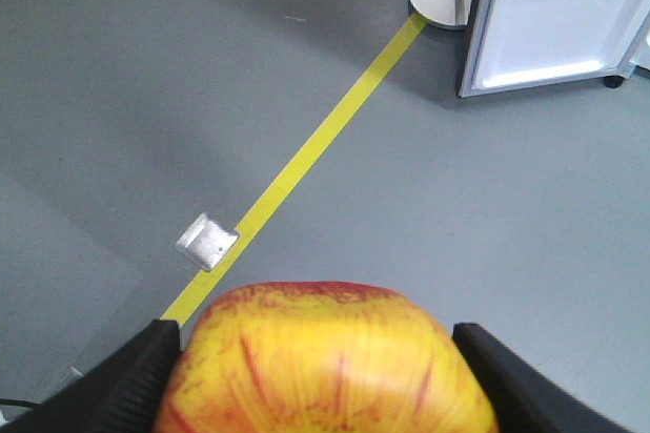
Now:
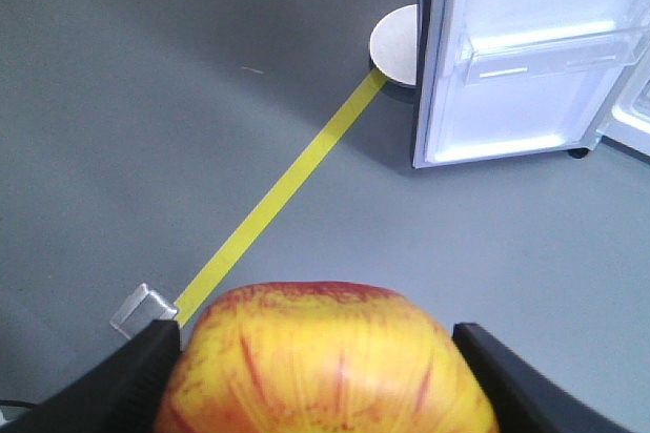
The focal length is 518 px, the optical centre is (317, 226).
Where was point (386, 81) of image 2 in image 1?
[426, 24]
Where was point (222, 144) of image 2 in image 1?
[270, 86]
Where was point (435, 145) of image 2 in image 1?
[484, 69]
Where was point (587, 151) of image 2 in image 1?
[622, 80]
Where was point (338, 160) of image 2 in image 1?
[382, 98]
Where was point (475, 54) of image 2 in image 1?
out of view
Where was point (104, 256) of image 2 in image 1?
[164, 190]
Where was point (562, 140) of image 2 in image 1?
[601, 65]
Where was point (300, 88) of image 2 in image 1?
[342, 34]
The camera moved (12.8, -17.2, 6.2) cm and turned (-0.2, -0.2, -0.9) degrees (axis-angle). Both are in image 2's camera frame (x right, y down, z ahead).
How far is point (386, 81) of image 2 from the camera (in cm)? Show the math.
In image 1: (426, 24)
Lens distortion: small
Without the rotation = (426, 24) rotated by (0.2, 0.2, 0.9) degrees = (431, 24)
Parallax in y = 24 − 81 = -57 px
Pixels from centre = 24 − 226 = -202 px
Depth = (focal length × move down − pixels from centre × move ahead) ÷ parallax = (518 × (-17.2) − (-202) × 6.2) ÷ (-57) = (-8909.6 − (-1252.4)) ÷ (-57) = -7657.2 ÷ (-57) = 134.3 cm
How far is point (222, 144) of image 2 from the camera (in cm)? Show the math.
In image 1: (270, 86)
Lens distortion: small
Without the rotation = (270, 86) rotated by (0.2, 0.2, 0.9) degrees = (274, 83)
Parallax in y = 83 − 144 = -61 px
Pixels from centre = 83 − 226 = -143 px
Depth = (focal length × move down − pixels from centre × move ahead) ÷ parallax = (518 × (-17.2) − (-143) × 6.2) ÷ (-61) = (-8909.6 − (-886.6)) ÷ (-61) = -8023 ÷ (-61) = 131.5 cm
